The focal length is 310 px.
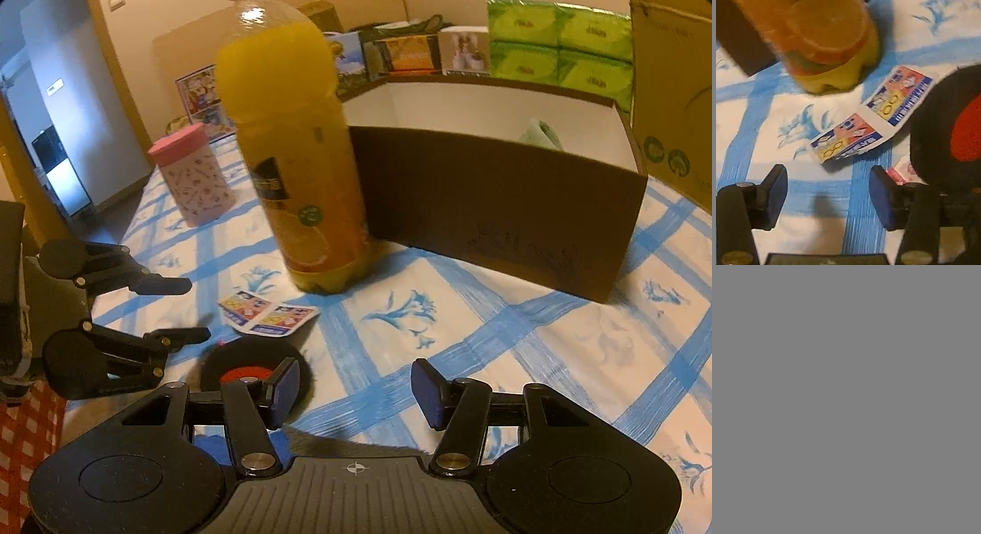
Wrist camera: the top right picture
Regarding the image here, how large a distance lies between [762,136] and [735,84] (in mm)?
90

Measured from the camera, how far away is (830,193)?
0.20 m

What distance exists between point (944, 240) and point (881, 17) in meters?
0.21

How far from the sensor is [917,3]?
0.865 feet

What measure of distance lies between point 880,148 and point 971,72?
0.252 ft

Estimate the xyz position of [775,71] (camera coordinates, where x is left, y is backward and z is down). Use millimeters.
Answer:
(72, -290, -60)

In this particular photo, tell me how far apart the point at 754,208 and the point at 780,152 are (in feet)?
0.44

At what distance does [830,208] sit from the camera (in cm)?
19.2

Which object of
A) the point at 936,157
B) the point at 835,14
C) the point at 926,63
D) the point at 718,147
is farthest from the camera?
the point at 718,147

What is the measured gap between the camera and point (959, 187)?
0.502ft

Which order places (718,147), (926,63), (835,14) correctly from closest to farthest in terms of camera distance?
(835,14), (926,63), (718,147)

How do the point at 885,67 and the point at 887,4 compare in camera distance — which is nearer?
the point at 885,67

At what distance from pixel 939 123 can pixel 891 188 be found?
0.09 metres

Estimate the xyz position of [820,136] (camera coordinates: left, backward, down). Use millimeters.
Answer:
(21, -222, 3)

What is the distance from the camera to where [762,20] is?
0.19 m

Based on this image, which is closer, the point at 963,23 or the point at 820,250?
the point at 820,250

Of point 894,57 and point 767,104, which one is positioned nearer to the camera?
point 894,57

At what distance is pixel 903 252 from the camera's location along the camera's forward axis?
0.215 ft

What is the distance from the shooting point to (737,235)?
0.07m

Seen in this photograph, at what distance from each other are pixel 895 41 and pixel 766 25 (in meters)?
0.11

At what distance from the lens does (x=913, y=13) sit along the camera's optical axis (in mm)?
259

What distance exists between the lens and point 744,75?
0.997ft

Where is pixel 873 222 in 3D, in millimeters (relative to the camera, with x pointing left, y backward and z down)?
(-15, -176, 53)
